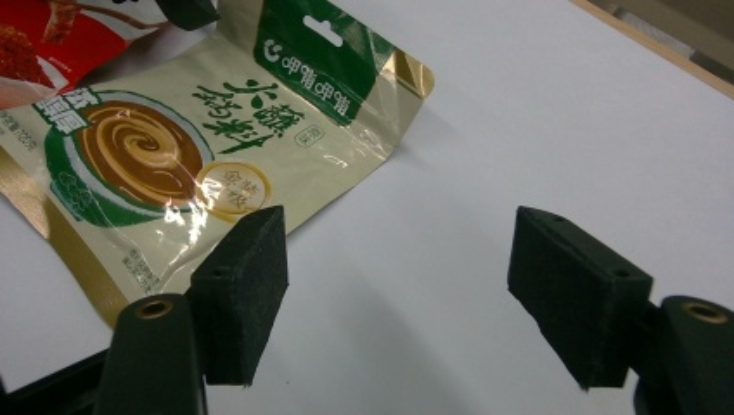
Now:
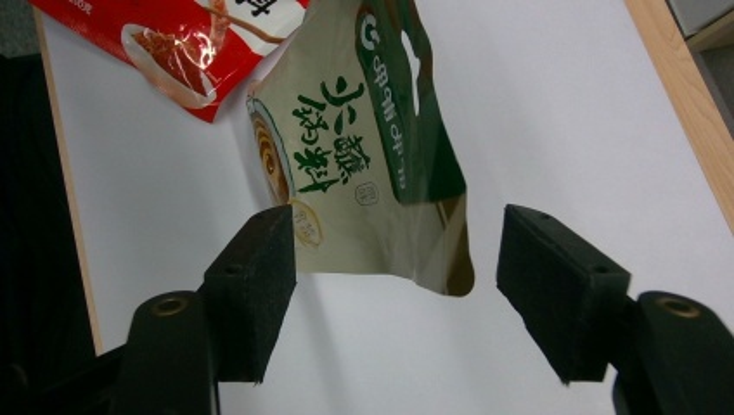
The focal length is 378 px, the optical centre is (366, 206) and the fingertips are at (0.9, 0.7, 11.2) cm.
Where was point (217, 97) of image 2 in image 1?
[68, 83]
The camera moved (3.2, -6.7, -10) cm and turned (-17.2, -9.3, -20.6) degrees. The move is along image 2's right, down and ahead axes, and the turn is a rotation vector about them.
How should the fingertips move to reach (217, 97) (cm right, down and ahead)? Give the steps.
In image 1: (68, 83)
Lens distortion: small
With the camera's turn undone = (68, 83) rotated by (17.2, 9.3, 20.6) degrees = (196, -139)
Parallax in y = -139 − 97 = -236 px
Pixels from centre = -139 − 206 = -345 px
Depth = (focal length × move down − pixels from centre × move ahead) ÷ parallax = (378 × (-6.7) − (-345) × (-10)) ÷ (-236) = (-2532.6 − 3450) ÷ (-236) = -5982.6 ÷ (-236) = 25.4 cm
Right of the camera ≈ -10.1 cm
Down from the camera ≈ -7.4 cm
Offset = (right, down, depth) − fingertips = (-10.1, -7.4, 25.4) − (0.9, 0.7, 11.2) = (-11.0, -8.1, 14.2) cm
Between the fingers? no
